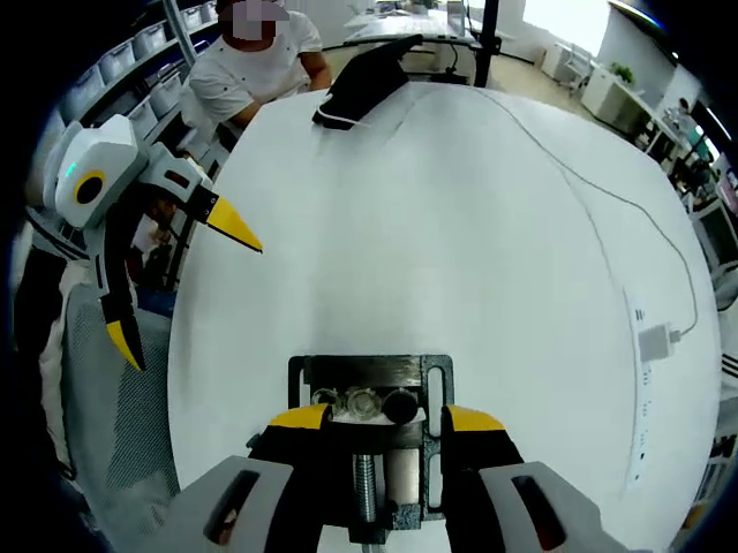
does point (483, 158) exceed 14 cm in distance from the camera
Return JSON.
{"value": true}
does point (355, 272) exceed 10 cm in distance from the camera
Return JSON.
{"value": true}
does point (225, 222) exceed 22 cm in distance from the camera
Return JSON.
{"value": false}
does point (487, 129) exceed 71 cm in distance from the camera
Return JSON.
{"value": false}
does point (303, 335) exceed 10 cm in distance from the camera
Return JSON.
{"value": true}
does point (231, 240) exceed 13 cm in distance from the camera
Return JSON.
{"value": true}
